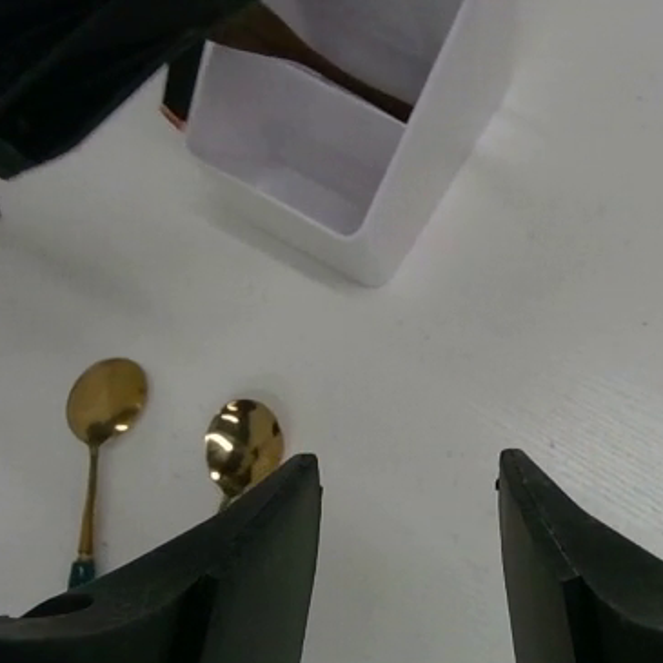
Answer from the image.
### How far left/right must the TCP travel to sit in line with the big gold spoon @ (x=242, y=442), in centimeters?
left 8.6

### Does the white container @ (x=311, y=166) sit on the left-hand side of the gripper in this picture? Write 1 for yes and 0 for no.
1

### would 10 centimetres of forward travel leave the gripper short of the white container @ (x=311, y=166)
Write 1 for yes and 0 for no.
1

### How far past the fingertips, in the pointing direction, is the big gold spoon @ (x=242, y=442), in centimeters? Digits only.
11.7

